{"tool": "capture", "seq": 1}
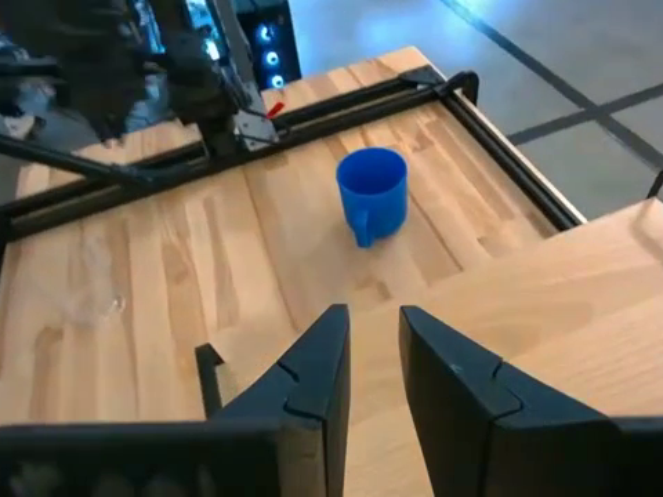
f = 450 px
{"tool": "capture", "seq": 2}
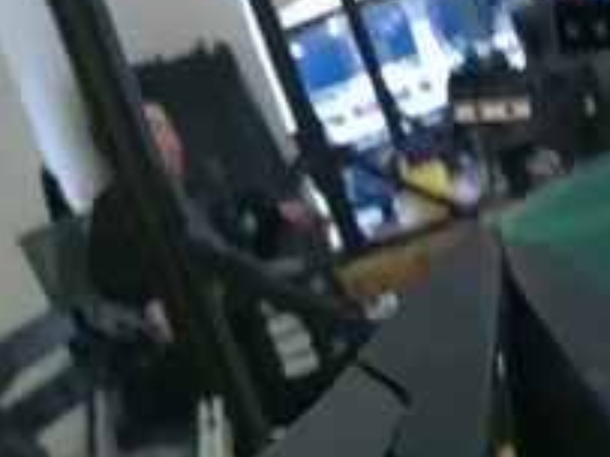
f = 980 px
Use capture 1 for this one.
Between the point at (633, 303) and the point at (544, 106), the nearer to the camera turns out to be the point at (633, 303).
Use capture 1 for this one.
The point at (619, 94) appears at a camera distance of two hundred two centimetres.
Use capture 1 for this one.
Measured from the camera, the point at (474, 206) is sixty centimetres away.
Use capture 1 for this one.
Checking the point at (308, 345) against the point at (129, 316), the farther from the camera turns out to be the point at (129, 316).
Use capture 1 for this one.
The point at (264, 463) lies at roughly four centimetres from the camera.
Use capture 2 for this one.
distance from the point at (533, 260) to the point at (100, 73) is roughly seventy-three centimetres
